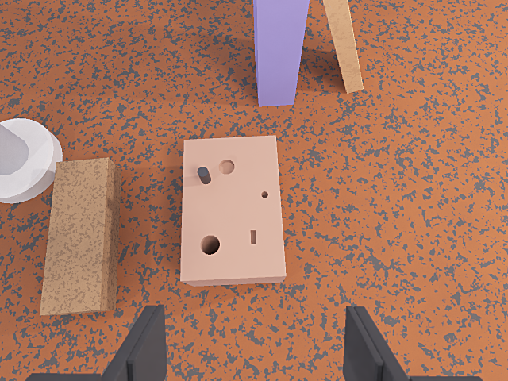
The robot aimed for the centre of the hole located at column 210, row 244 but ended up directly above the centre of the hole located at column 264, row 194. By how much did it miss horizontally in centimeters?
6.1 cm
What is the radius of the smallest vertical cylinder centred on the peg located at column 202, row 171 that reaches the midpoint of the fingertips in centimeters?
12.4 cm
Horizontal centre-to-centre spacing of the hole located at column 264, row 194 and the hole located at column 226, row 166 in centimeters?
4.2 cm
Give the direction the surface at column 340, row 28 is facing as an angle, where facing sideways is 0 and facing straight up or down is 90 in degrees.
0°
